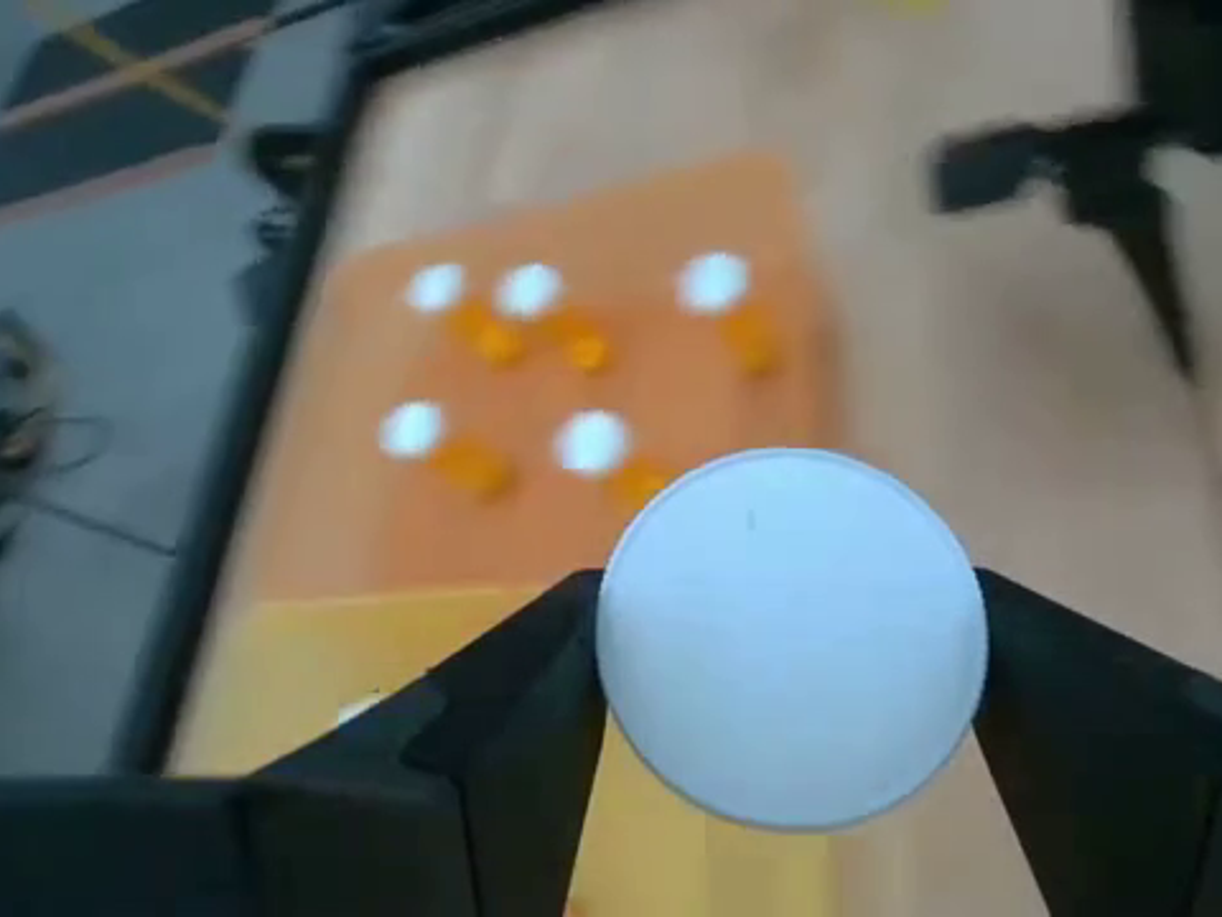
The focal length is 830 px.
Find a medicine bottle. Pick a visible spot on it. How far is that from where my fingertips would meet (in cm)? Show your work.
Where the fingertips would meet: pixel (788, 610), depth ≈ 11.0 cm
Medicine bottle: pixel (787, 640), depth ≈ 9.3 cm
Forward = object depth - fingertip depth = 9.3 - 11.0 = -1.7 cm
Right of the fingertips ≈ -0.2 cm
Down from the fingertips ≈ 0.1 cm
Straight-line distance = √(forward² + right² + down²) = √((-1.7)² + (-0.2)² + 0.1²) = 1.7 cm
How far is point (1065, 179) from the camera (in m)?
0.249
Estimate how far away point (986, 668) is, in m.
0.094
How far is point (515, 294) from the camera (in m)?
0.366
